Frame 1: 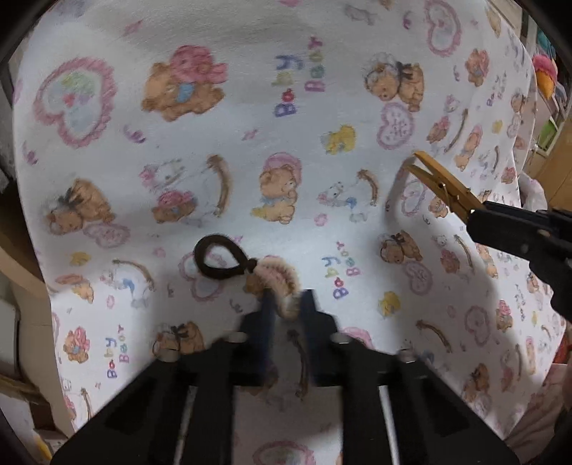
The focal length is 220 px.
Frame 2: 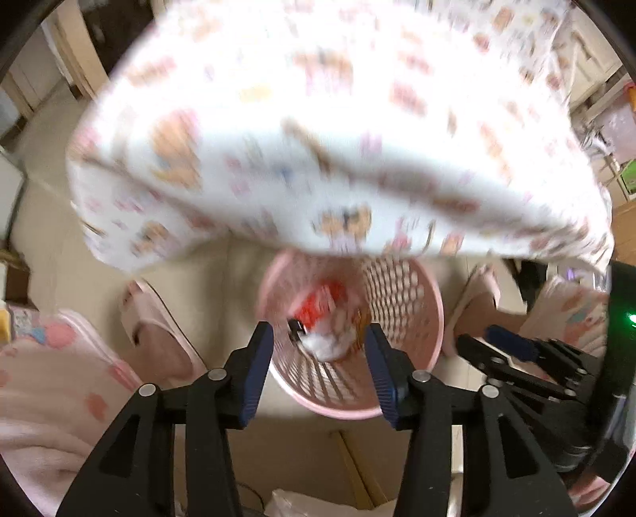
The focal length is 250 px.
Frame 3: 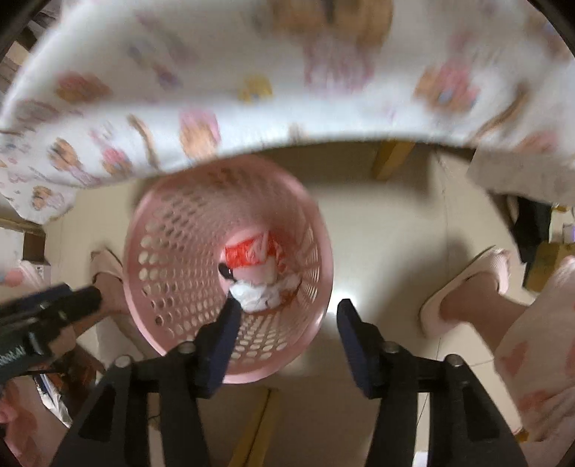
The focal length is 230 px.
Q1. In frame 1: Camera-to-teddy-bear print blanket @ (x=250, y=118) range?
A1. about 8.2 cm

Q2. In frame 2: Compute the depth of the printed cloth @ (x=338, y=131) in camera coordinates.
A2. about 8.6 cm

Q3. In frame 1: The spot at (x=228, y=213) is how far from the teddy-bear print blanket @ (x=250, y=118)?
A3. about 5.5 cm

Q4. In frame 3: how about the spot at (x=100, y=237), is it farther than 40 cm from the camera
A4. yes

